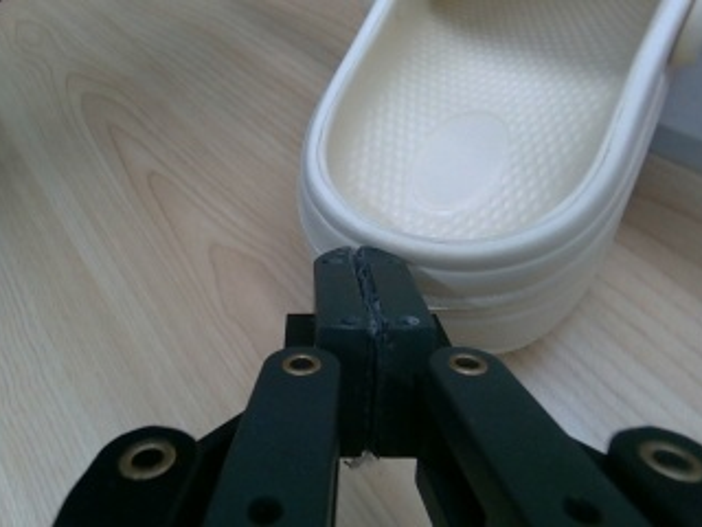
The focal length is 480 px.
Input: So how much further back is the point at [580, 258] than the point at [378, 438], then (centimeters)?
Output: That's about 3.0 cm.
Input: I'd like the distance from the camera to the table at [126, 220]. Give it in centimeters.
Output: The depth is 20.6 cm.
Input: Where along the depth axis is the point at [306, 69], counting from the camera (centimeters)?
Output: It's roughly 23.9 cm from the lens.
Input: Work out whether the point at [534, 383] or the point at [501, 367] is the more distant one.
Output: I think the point at [534, 383].
